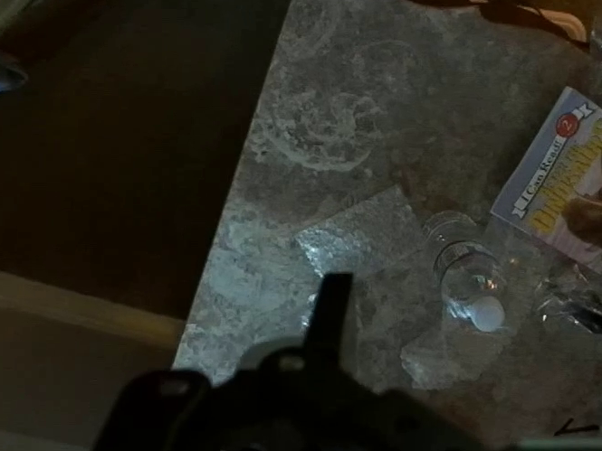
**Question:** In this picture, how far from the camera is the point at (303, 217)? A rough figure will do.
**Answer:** 0.7 m.

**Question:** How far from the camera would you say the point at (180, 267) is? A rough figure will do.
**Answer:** 1.4 m.

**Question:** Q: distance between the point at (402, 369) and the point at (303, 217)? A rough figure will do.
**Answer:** 0.2 m.

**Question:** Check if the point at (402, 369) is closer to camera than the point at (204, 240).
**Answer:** Yep.

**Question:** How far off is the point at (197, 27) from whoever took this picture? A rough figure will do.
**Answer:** 1.2 m.

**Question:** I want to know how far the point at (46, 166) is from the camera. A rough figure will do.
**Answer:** 1.3 m.

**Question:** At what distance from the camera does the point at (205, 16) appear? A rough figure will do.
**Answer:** 1.2 m.

